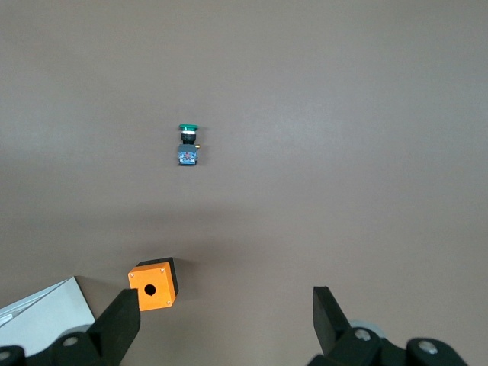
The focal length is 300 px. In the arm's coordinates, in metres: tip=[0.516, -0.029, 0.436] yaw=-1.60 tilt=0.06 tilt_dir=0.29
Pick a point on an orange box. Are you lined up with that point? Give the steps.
Orange box: pixel (153, 277)
Where the gripper would land: (242, 200)
Error right in the picture: about -0.167 m
Error up in the picture: about -0.138 m
Picture right, in the arm's axes = (cos(yaw), sin(yaw)) = (cos(-1.60), sin(-1.60)) = (-0.029, -1.000)
Picture up, in the arm's axes = (-sin(yaw), cos(yaw)) = (1.000, -0.029)
Move = error right * picture right + error up * picture up = -0.167 * (-0.029, -1.000) + (-0.138) * (1.000, -0.029) = (-0.133, 0.171) m
Target = tip + move = (0.516, -0.029) + (-0.133, 0.171) = (0.383, 0.142) m
Length of the move = sqrt((-0.133)^2 + 0.171^2) = 0.217 m
Lined up (within 0.02 m)? 0.217 >= 0.02, so no
